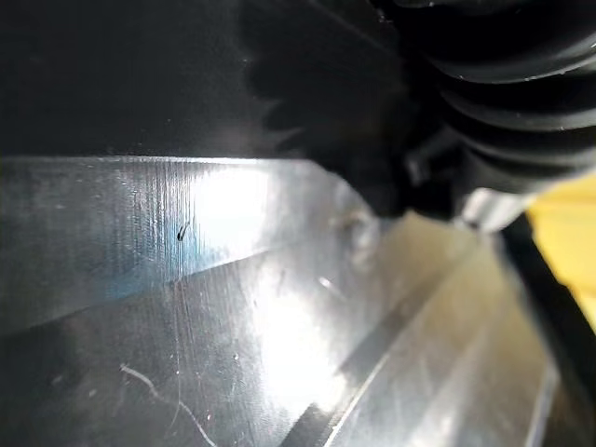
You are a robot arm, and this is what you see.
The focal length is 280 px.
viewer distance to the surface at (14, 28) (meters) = 0.03
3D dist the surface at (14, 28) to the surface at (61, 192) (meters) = 0.02
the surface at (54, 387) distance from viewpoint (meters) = 0.03
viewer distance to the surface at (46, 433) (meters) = 0.03
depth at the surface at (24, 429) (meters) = 0.03
